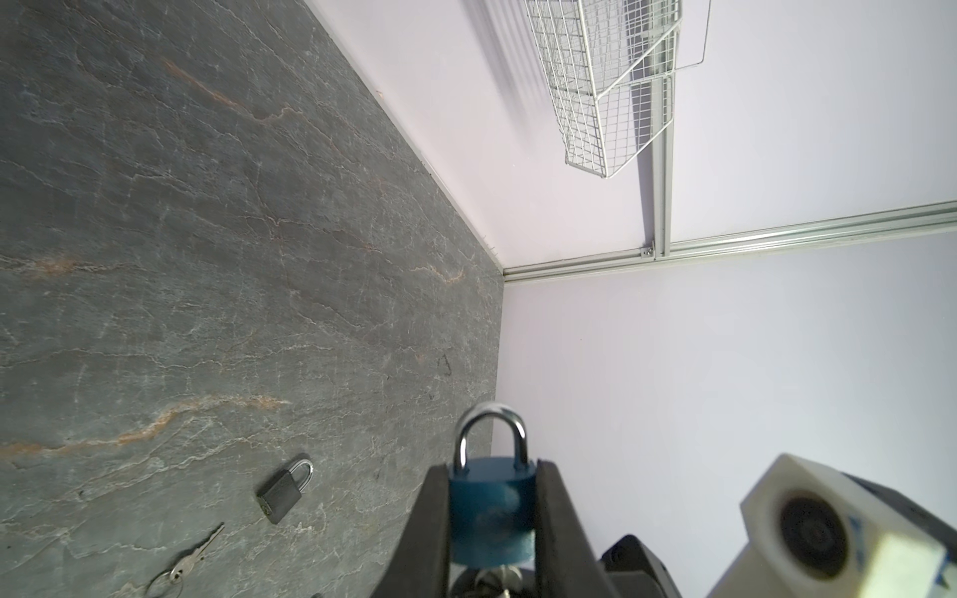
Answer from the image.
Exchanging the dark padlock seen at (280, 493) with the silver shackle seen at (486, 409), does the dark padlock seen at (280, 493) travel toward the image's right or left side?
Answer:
right
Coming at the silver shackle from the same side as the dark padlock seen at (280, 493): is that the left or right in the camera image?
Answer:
left
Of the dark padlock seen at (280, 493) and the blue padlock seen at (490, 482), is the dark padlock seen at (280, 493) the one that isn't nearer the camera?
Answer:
yes
